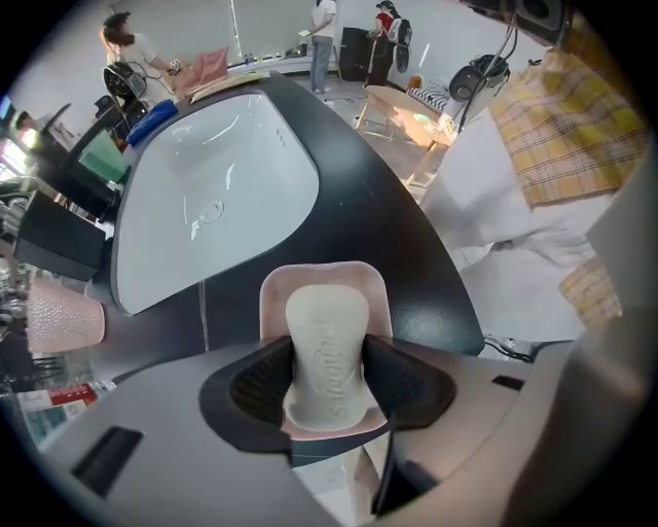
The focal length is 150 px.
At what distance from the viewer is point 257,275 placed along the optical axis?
12.6 centimetres

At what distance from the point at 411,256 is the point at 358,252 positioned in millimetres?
52

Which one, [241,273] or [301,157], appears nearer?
[241,273]

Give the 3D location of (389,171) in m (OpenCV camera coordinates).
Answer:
(0.072, -0.109, 0.163)

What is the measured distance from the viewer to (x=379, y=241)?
138 millimetres

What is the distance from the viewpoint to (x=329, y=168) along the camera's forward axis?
16.1 centimetres

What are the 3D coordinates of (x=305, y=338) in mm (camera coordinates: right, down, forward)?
(-14, 45, 86)

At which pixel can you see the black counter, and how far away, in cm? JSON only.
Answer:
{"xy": [411, 257], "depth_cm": 13.5}

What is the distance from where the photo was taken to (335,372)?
0.081 m

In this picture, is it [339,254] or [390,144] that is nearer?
[339,254]

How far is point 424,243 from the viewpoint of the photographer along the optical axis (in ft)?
0.455

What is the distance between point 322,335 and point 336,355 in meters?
0.015

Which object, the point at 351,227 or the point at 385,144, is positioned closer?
the point at 351,227

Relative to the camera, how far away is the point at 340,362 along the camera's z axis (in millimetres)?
83

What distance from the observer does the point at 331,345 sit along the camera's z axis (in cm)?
8.5

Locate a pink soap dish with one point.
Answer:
(324, 280)

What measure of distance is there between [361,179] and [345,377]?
180 mm

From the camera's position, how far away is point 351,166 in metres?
0.163

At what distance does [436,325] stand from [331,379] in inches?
4.10

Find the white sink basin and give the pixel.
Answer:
(206, 185)
